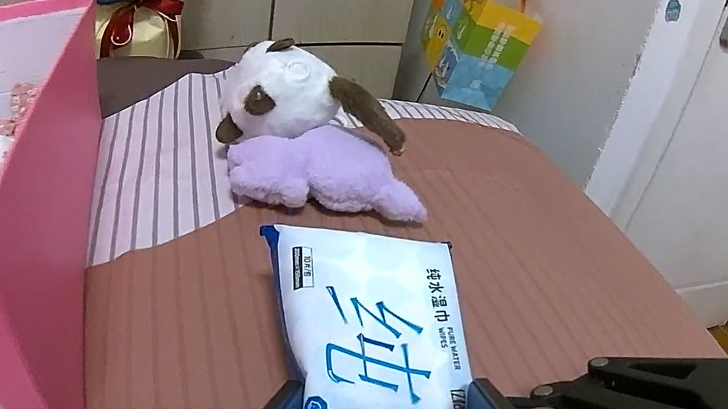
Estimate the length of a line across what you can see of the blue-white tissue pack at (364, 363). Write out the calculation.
Physical span ≈ 6.2 cm
Endpoints: (293, 368), (467, 357)
Span in the image = √((467 - 293)² + (368 - 357)²) = 174 px
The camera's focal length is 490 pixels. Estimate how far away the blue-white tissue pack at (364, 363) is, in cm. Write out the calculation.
Distance from the camera = focal length · physical span / span in the image = 490 · 6.2 / 174 = 17.5 cm
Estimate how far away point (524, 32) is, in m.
0.689
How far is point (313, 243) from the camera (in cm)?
18.7
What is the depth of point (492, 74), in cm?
75.7
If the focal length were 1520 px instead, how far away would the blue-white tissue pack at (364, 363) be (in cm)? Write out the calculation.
Distance from the camera = focal length · physical span / span in the image = 1520 · 6.2 / 174 = 54.2 cm
